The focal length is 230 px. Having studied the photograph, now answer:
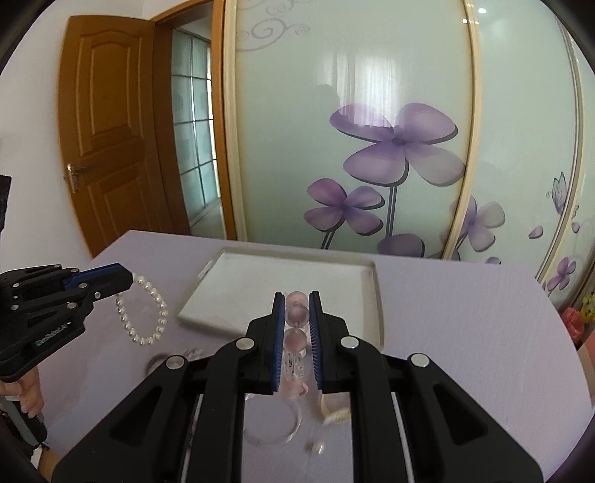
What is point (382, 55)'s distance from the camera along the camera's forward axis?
0.48m

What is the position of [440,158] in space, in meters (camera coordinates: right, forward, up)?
(0.473, 0.614, 0.273)

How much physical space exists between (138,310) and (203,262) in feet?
0.56

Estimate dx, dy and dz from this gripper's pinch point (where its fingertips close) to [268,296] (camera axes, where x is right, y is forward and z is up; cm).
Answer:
(-4.8, 23.5, -5.3)

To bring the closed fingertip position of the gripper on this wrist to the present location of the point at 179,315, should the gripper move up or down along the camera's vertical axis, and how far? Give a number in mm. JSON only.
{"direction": "down", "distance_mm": 72}

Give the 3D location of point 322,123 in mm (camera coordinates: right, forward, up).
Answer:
(78, 643, 365)

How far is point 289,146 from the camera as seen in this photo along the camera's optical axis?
2.297 ft

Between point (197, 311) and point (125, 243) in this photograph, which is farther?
point (125, 243)

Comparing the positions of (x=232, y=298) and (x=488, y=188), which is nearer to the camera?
(x=232, y=298)

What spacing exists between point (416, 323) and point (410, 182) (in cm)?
53.3

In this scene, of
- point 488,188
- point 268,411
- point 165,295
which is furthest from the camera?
point 488,188

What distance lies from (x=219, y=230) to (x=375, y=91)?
1.97 metres

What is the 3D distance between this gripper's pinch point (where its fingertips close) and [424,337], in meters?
0.26

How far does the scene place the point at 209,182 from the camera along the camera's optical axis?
2.51 metres

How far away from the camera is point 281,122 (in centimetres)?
66.2

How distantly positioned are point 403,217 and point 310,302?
744mm

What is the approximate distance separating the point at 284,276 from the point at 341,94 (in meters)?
0.56

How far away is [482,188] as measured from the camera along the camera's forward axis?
2.103 feet

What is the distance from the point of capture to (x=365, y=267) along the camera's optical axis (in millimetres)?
409

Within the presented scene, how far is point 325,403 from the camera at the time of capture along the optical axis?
211 millimetres

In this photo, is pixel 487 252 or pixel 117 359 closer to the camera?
pixel 117 359

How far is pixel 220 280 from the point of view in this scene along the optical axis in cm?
39.3

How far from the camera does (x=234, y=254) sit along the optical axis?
449 mm

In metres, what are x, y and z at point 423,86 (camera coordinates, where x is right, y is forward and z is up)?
(0.389, 0.506, 0.480)

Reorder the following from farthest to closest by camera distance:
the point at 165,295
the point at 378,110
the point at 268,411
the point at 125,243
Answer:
1. the point at 378,110
2. the point at 125,243
3. the point at 165,295
4. the point at 268,411

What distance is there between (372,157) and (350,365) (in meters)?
0.71

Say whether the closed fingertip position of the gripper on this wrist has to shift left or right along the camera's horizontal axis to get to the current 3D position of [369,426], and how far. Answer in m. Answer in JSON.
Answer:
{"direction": "right", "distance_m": 0.017}
